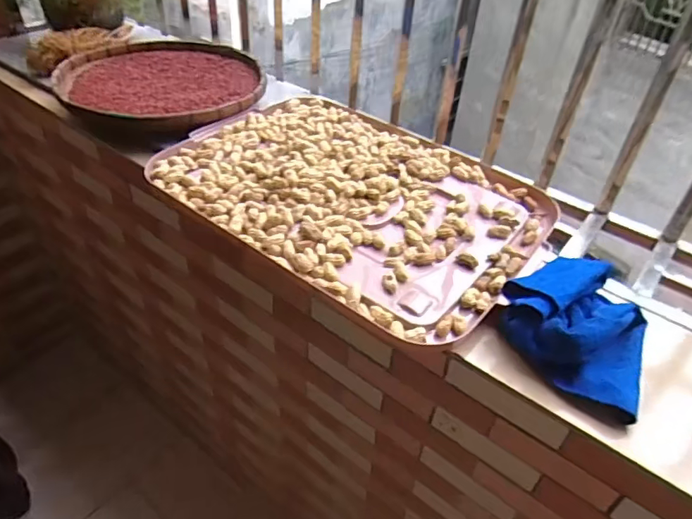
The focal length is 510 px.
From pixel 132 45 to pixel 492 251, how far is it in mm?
928

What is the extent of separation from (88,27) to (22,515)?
1.252 m

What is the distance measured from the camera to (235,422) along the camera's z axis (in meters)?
1.287

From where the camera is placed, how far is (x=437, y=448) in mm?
736

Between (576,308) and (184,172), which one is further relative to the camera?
(184,172)

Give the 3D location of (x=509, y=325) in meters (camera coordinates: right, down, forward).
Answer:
(0.192, 0.077, 0.602)

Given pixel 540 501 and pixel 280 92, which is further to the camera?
pixel 280 92

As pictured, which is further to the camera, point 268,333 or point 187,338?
point 187,338

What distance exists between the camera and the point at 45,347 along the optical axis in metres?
1.721

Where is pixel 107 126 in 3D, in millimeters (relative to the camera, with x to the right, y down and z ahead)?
(-427, -238, 919)

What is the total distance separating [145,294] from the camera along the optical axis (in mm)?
1186

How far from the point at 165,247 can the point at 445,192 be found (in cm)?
53.8

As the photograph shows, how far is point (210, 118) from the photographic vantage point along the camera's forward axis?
0.917m

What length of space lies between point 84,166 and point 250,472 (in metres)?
0.854

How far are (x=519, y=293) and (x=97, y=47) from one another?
3.388 feet

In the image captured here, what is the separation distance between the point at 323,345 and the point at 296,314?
6.5 cm

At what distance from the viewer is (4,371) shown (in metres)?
1.664

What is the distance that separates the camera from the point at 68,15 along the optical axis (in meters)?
1.133

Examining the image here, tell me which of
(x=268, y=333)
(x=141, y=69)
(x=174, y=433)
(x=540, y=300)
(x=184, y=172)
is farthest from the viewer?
(x=174, y=433)

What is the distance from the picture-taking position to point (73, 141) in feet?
3.459

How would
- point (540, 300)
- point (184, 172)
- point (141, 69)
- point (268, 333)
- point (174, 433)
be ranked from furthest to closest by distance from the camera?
point (174, 433) > point (141, 69) > point (268, 333) > point (184, 172) > point (540, 300)

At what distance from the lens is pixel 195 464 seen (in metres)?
1.501

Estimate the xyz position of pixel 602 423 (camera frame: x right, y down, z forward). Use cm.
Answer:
(27.4, 17.5, 54.8)
